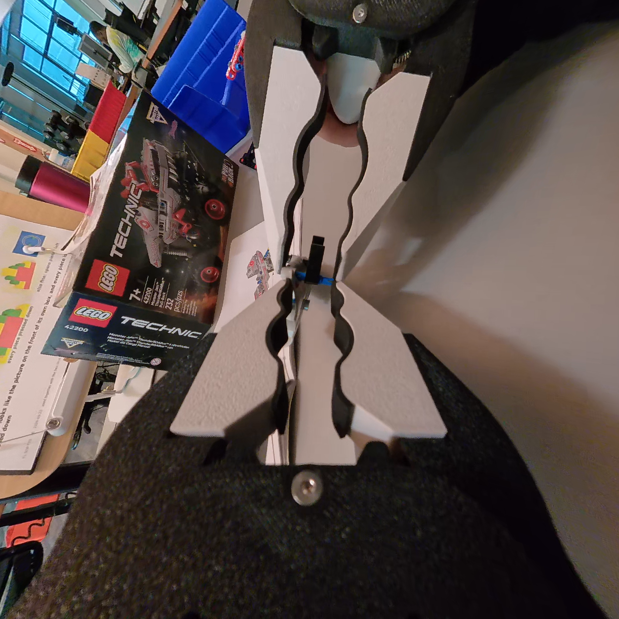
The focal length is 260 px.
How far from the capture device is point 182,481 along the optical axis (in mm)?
52

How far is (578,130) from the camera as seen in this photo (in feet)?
0.471

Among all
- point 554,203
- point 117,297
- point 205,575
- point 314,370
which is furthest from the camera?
point 117,297

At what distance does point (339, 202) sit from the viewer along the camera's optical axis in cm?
24.8

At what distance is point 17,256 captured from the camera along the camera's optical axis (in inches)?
12.59

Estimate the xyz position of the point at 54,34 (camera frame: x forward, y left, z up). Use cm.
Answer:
(470.0, 461.2, 498.0)

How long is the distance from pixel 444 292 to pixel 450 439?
124 millimetres

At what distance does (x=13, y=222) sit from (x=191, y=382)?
1.444ft

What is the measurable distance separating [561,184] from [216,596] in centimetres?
21.5

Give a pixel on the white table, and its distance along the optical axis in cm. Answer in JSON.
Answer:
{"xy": [502, 268], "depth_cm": 14.9}

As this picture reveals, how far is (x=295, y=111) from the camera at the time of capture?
0.121 m

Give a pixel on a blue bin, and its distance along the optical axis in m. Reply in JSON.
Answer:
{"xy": [207, 77], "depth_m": 0.517}

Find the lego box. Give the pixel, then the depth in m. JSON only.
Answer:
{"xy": [147, 254], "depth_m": 0.286}

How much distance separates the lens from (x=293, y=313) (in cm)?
14.5

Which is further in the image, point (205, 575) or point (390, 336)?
point (390, 336)

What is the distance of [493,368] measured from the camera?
0.457ft

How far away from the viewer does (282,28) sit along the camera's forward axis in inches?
4.42

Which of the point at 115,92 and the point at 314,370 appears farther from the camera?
the point at 115,92

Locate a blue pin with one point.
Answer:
(327, 282)

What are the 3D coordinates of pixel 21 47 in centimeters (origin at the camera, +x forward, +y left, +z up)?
(460.7, 510.4, 464.1)
